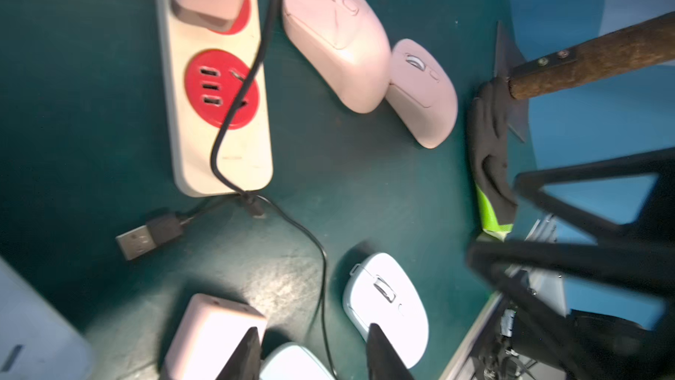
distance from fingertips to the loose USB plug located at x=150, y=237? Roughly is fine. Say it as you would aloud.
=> Four inches.
